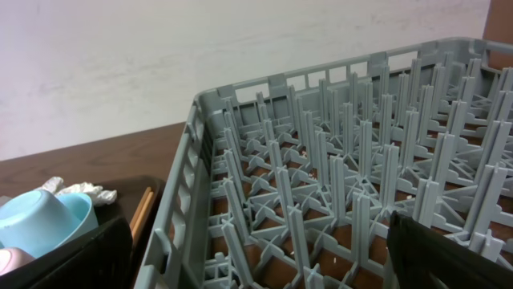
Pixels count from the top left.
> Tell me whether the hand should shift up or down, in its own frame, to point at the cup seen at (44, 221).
Down
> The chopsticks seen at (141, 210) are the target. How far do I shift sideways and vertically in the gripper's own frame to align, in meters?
Left 0.159m, down 0.165m
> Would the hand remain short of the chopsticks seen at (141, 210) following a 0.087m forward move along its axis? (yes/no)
Yes
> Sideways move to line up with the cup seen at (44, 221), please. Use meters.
Left 0.232m
